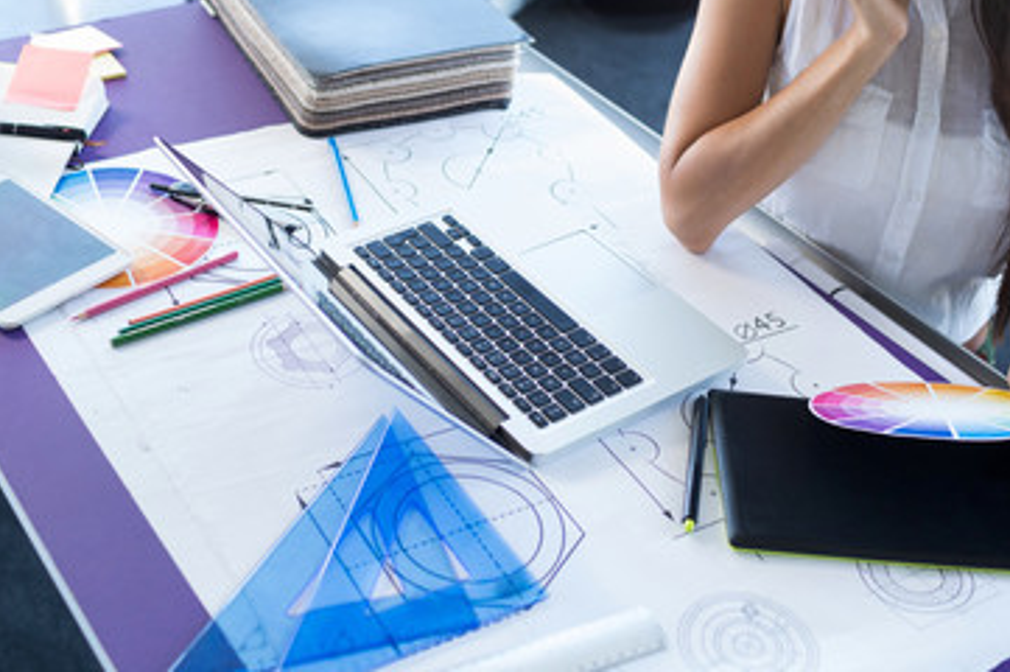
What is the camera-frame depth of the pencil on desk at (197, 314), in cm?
107.8
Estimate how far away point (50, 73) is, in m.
1.38
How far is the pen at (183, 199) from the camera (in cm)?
123.8
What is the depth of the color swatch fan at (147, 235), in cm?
120.7
